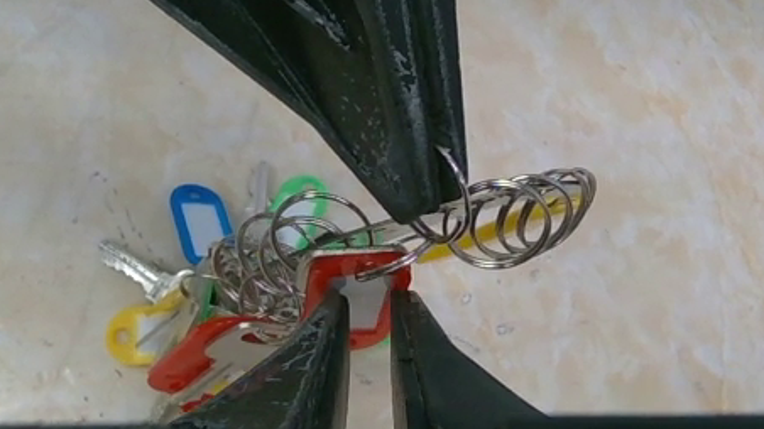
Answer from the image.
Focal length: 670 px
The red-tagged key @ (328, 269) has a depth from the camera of 6 inches.
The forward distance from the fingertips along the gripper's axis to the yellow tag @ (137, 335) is 2 inches.
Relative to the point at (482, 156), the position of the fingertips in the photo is lower.
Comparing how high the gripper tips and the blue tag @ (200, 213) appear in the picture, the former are lower.
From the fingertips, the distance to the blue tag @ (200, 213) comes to 6 inches.
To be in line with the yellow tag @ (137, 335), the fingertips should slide 4 inches left.
